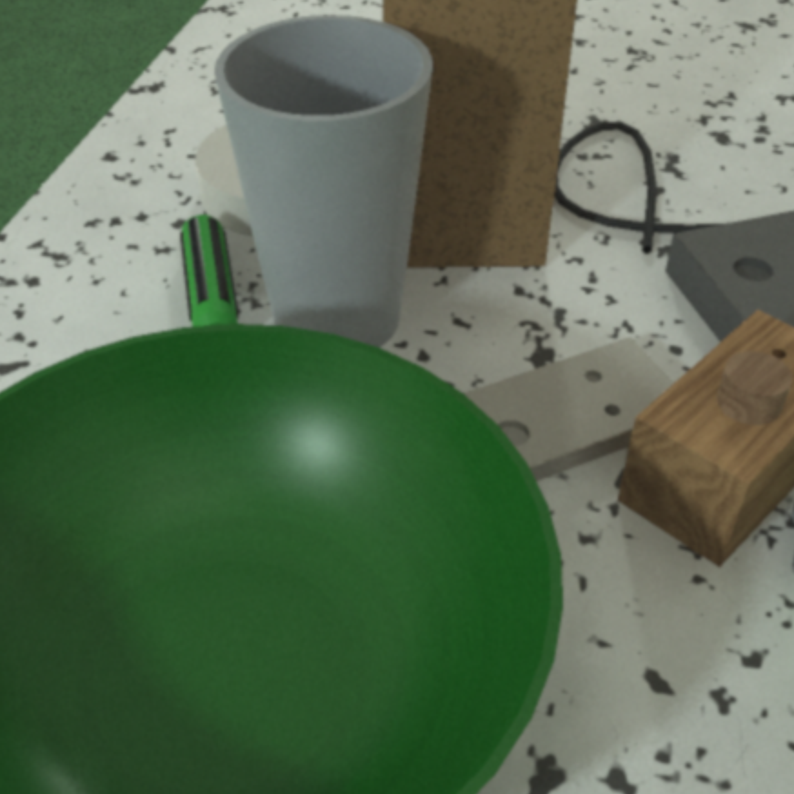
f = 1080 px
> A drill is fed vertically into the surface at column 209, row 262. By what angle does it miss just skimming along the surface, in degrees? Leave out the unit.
82
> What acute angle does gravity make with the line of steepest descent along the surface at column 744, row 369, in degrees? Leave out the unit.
90
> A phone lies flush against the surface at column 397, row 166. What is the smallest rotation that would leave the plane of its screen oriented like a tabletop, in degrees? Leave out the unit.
84
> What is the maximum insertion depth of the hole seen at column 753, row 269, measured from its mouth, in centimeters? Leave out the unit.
0.4
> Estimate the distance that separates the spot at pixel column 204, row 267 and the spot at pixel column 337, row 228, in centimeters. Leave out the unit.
8.1
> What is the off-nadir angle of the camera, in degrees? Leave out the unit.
45
